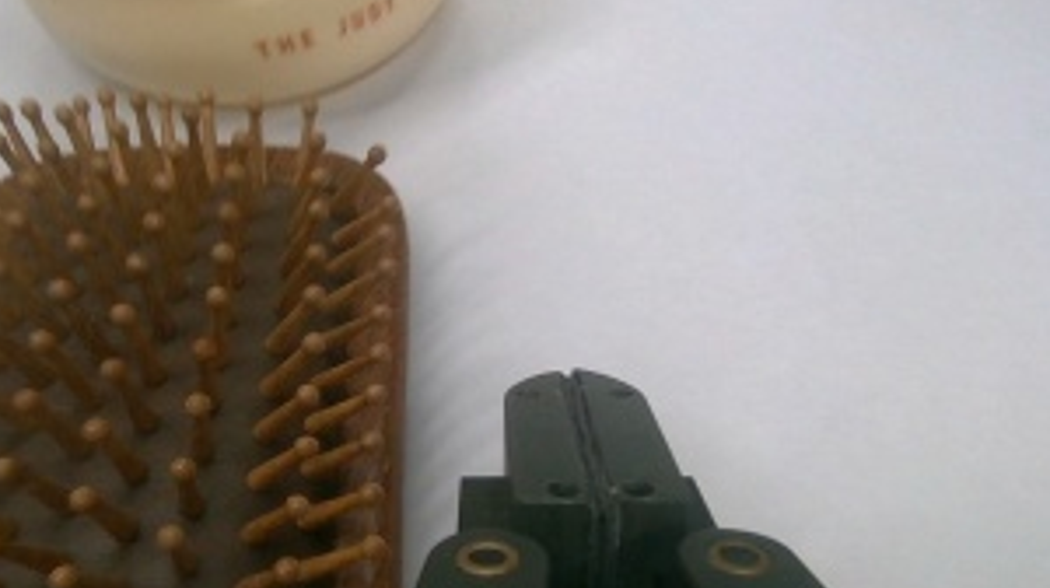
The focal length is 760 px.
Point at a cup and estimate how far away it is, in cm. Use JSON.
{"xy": [239, 33], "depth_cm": 15.0}
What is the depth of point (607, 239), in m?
0.157
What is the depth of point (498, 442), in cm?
13.5
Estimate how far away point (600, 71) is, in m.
0.180
